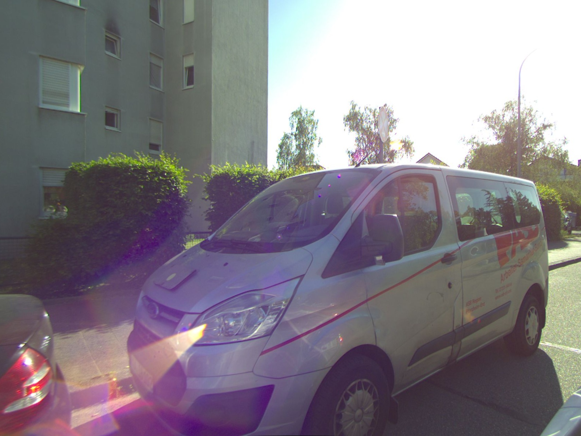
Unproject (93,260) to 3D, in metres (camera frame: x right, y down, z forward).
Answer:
(-3.17, 0.65, 5.85)

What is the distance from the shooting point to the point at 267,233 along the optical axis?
8.96 feet

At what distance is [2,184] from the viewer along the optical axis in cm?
880

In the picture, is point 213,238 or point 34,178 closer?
point 213,238

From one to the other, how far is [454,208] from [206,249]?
6.82ft

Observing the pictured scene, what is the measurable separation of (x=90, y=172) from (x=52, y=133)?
11.7 feet

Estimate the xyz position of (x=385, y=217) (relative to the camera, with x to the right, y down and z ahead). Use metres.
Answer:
(0.59, 0.00, 2.25)

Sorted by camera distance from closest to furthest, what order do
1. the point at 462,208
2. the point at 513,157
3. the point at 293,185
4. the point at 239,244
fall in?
the point at 239,244 < the point at 462,208 < the point at 293,185 < the point at 513,157

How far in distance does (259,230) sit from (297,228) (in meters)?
0.41

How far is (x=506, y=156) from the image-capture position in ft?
120

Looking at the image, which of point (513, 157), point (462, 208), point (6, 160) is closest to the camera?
point (462, 208)

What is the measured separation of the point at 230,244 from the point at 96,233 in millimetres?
4059

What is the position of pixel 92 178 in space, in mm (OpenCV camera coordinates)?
(-3685, -710, 6746)

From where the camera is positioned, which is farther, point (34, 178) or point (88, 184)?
point (34, 178)

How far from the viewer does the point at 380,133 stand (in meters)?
6.16

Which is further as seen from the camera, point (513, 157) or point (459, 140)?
point (459, 140)

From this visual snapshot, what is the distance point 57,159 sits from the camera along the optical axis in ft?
31.0

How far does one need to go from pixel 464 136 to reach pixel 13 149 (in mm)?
42670

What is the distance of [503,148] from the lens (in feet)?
122

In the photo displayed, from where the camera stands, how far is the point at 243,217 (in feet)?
11.7

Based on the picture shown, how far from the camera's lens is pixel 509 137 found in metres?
35.6

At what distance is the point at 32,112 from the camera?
358 inches

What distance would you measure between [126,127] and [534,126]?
39.5 metres
